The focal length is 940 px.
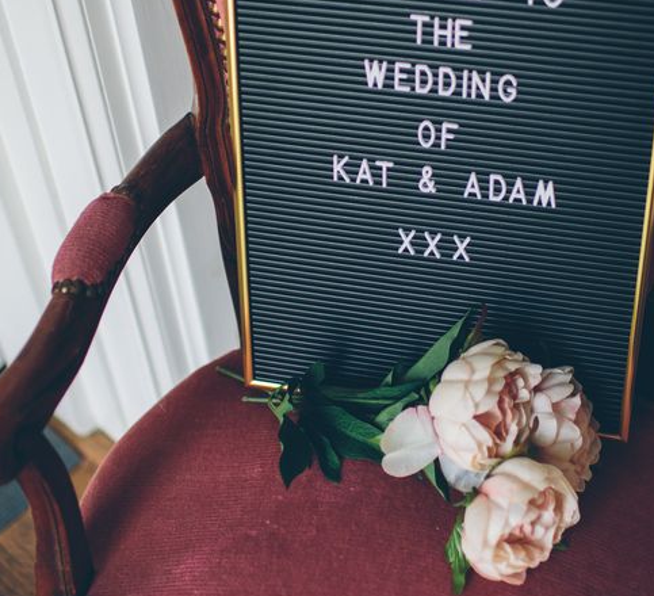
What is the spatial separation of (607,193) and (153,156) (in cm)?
40

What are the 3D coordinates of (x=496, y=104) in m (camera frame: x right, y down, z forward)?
(0.14, -0.16, 0.74)

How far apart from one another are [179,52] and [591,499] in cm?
62

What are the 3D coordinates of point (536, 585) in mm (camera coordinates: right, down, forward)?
(167, 229, 745)

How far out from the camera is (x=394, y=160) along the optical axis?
0.79m

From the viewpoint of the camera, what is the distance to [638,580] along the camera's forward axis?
2.45 feet

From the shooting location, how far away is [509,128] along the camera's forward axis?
75 centimetres

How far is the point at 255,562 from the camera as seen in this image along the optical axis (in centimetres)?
78

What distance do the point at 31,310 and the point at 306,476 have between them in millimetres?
688

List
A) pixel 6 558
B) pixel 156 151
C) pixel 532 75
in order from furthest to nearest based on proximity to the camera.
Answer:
pixel 6 558 → pixel 156 151 → pixel 532 75

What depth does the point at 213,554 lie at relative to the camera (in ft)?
2.59

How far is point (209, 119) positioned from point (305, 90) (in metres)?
0.12

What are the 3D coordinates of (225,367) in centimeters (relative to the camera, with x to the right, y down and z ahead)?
(-10, 7, 95)

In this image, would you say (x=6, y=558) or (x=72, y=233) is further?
(x=6, y=558)

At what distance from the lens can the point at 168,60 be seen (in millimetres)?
1005

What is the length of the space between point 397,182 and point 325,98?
0.09m

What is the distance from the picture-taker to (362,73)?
759mm

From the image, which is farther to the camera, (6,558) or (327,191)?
(6,558)

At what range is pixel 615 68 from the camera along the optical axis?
0.70 m

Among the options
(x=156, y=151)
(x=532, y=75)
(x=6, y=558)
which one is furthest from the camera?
(x=6, y=558)

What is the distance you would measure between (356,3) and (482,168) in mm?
168

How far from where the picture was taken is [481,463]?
0.72 metres
